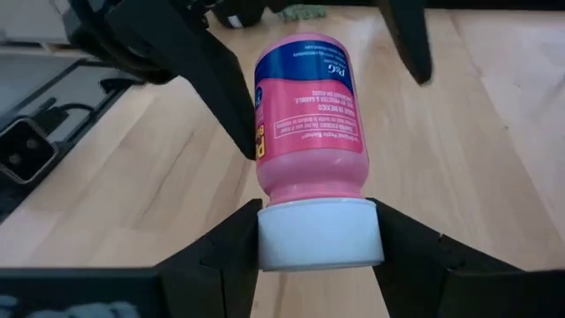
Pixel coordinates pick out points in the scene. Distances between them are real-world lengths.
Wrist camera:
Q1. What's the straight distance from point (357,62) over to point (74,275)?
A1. approx 380mm

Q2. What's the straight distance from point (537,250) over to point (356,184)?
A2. approx 193mm

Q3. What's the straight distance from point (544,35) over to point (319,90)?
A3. approx 490mm

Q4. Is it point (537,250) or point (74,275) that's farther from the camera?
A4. It would be point (537,250).

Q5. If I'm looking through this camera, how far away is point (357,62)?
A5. I'd say 367mm.

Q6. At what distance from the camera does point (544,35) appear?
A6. Point (544,35) sits about 394mm away.

